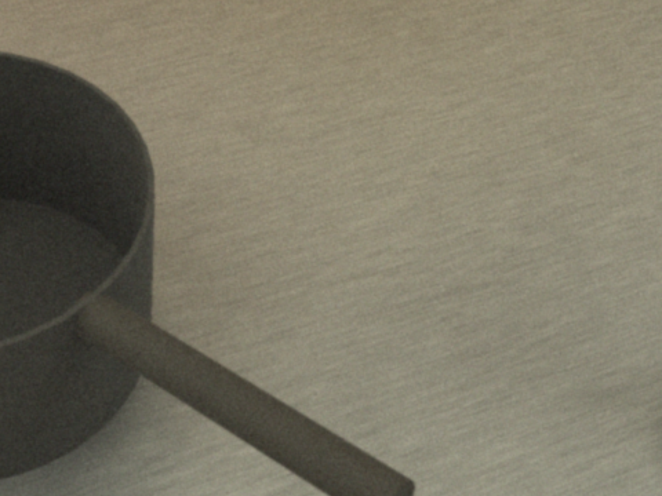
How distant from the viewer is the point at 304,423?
44.3 centimetres

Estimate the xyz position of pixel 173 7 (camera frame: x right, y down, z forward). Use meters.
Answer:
(-0.114, -0.174, 0.814)

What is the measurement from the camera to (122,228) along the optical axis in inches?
25.13

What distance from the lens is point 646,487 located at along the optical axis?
601mm

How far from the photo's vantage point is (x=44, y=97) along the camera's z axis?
1.995 ft

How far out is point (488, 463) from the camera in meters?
0.599

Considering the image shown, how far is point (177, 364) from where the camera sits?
0.469 m

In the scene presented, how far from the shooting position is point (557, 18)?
0.853 m

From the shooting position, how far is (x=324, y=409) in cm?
60.9

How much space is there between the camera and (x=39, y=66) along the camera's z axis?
1.946 feet
